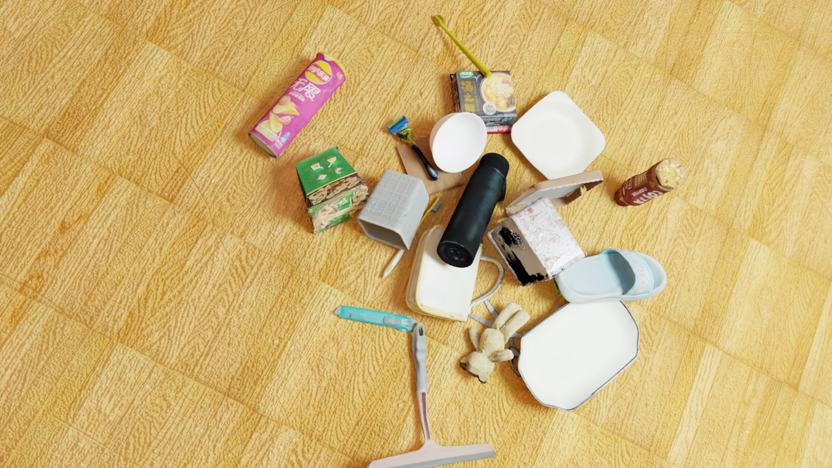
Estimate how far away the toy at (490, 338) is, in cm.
108.7
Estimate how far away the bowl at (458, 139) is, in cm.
112.6
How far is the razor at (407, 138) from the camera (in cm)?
114.2
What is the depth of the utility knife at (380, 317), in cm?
108.7
